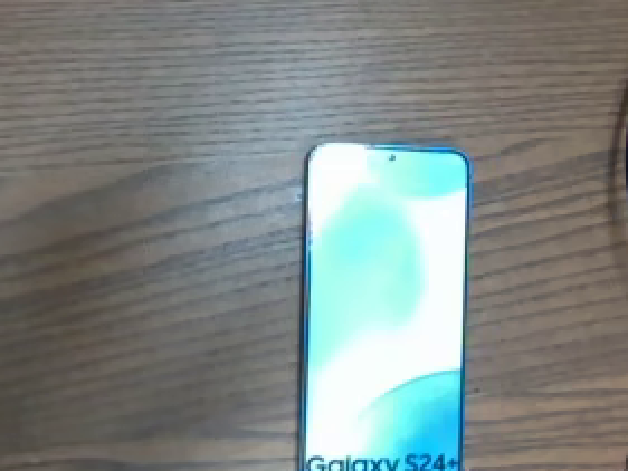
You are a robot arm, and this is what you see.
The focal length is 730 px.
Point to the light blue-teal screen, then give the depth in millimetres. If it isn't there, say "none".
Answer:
387,318, 331 millimetres
